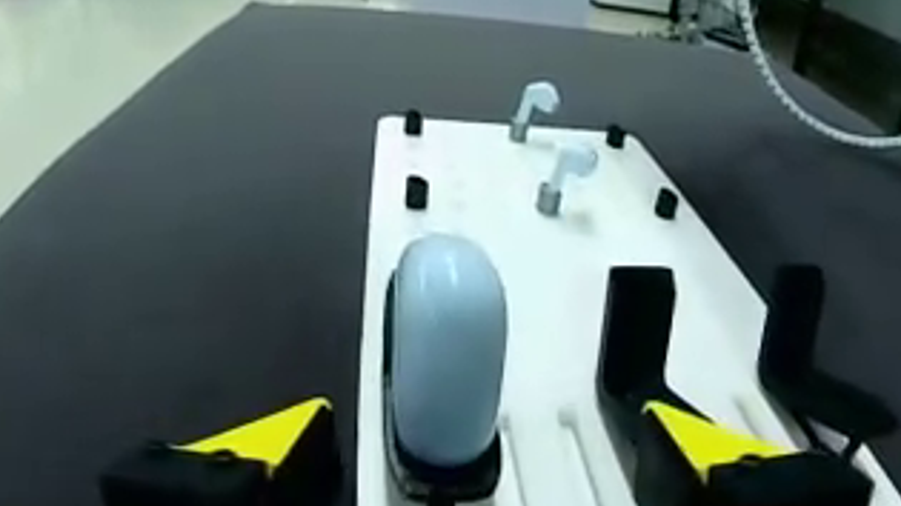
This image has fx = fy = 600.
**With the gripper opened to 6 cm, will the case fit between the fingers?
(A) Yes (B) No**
(A) Yes

